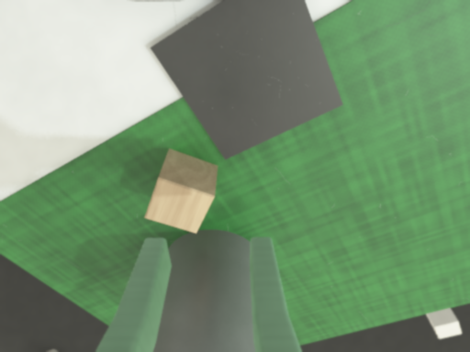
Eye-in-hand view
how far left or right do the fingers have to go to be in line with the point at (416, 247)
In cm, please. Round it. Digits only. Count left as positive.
-14
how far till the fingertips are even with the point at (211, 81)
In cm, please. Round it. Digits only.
7
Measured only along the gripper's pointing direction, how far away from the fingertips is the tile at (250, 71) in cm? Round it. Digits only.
7
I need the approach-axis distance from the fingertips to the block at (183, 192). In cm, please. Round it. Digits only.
5
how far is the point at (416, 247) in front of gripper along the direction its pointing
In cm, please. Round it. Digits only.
7
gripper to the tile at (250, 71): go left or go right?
right
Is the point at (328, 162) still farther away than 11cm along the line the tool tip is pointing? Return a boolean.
false
